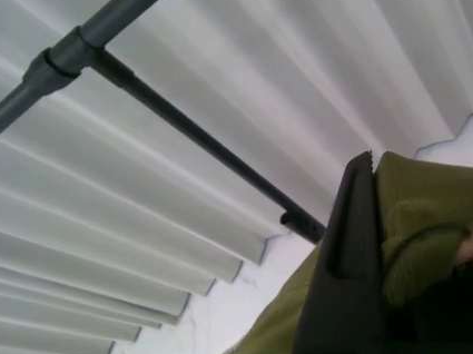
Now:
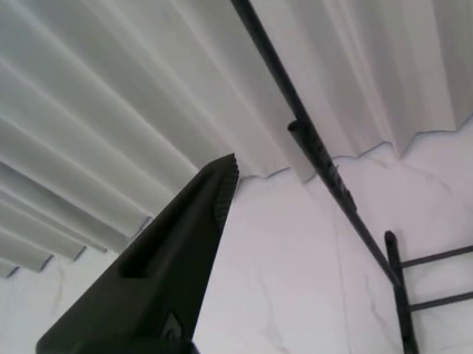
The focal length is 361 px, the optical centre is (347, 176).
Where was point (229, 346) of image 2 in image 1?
out of view
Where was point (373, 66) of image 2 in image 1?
[357, 106]
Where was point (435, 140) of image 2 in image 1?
[438, 155]
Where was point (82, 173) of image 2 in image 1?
[120, 266]
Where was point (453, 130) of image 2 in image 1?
[453, 141]
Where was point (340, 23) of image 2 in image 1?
[315, 77]
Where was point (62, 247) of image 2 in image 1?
[121, 333]
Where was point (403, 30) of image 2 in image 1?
[377, 66]
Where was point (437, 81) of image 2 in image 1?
[424, 102]
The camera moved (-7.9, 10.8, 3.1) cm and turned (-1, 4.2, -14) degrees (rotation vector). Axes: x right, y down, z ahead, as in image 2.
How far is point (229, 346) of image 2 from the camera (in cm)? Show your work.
In image 1: out of view, so can't triangulate
Estimated depth: about 117.2 cm
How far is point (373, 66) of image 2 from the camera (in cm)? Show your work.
In image 1: (357, 106)
Lens distortion: small
With the camera's turn undone = (357, 106) rotated by (1, -4.2, 14) degrees = (348, 101)
Shift in y = 101 - 66 = 35 px
Pixels from centre = 101 - 176 = -75 px
Depth = (focal length * move down - pixels from centre * move ahead) / shift = (361 * 10.8 - (-75) * 3.1) / 35 = (3898.8 - (-232.5)) / 35 = 4131.3 / 35 = 118.0 cm
